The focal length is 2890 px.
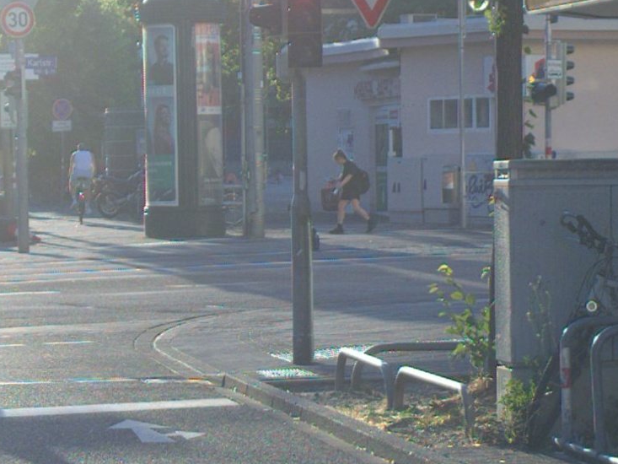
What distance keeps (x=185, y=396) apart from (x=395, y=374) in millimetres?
1654

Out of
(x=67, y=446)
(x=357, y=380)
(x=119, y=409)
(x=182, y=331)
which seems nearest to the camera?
(x=67, y=446)

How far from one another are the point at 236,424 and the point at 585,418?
121 inches

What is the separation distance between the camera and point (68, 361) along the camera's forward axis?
23348 millimetres

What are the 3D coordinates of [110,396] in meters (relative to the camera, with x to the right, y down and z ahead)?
(-1.36, 1.13, 19.88)

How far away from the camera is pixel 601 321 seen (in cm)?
1495

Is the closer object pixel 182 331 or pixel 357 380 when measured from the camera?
pixel 357 380

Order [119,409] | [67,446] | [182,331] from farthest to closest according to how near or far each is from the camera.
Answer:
[182,331] > [119,409] > [67,446]

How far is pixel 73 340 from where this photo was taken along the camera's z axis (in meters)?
25.7

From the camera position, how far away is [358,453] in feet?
52.5

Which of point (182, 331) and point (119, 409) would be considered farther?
point (182, 331)

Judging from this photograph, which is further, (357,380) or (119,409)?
(357,380)

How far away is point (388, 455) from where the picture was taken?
1600 centimetres

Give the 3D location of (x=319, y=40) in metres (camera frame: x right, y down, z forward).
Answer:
(0.30, -5.15, 78.11)

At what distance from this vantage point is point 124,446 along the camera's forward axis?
53.3 feet

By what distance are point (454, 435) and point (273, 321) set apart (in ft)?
38.1

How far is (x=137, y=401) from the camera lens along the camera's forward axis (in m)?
19.3

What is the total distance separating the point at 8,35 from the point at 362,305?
2991 cm

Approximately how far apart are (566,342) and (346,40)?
177ft

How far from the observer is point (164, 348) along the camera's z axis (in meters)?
24.8

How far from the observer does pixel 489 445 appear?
15.6 meters

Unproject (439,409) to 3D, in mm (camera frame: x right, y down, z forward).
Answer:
(805, 1084, 17832)

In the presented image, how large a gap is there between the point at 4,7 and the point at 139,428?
4320 centimetres
